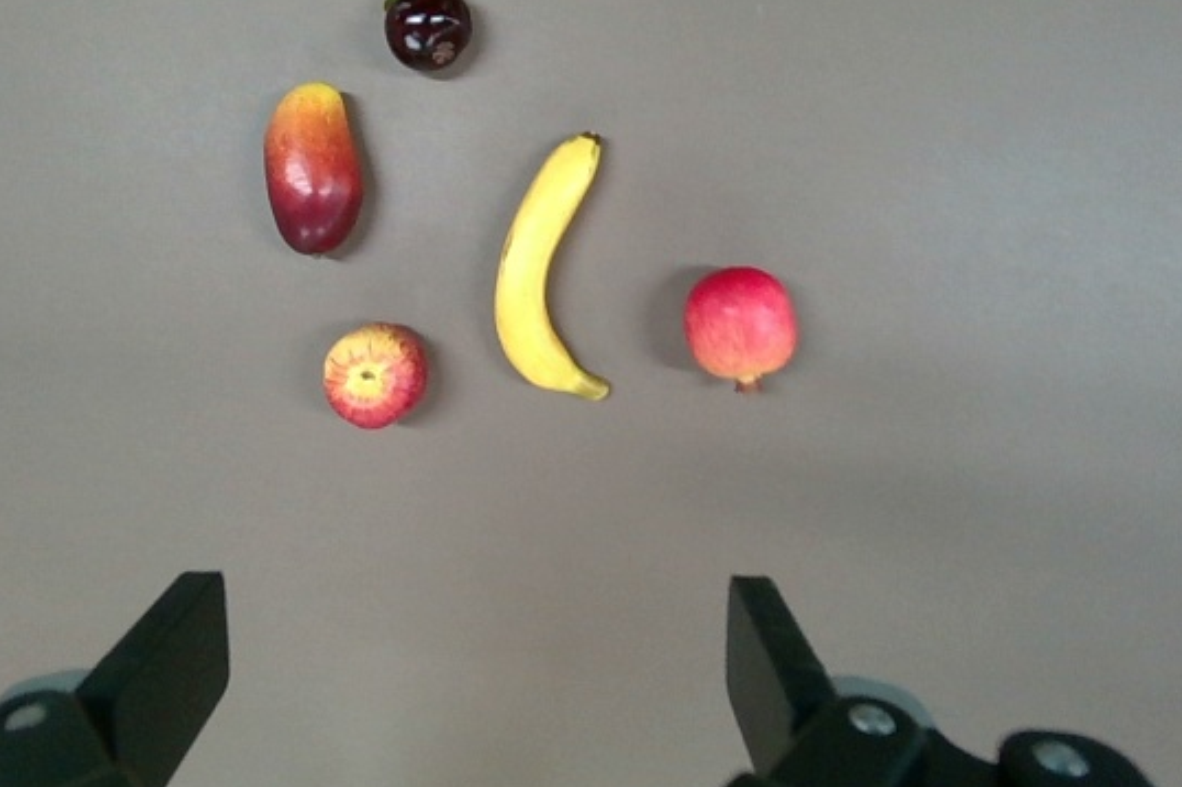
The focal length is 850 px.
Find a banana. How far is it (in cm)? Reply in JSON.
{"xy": [530, 341], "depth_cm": 60.2}
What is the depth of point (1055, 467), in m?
0.614
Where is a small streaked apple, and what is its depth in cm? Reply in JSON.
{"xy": [374, 366], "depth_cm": 58.6}
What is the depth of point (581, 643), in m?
0.654
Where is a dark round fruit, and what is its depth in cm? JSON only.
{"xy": [427, 18], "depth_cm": 58.0}
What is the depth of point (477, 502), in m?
0.653
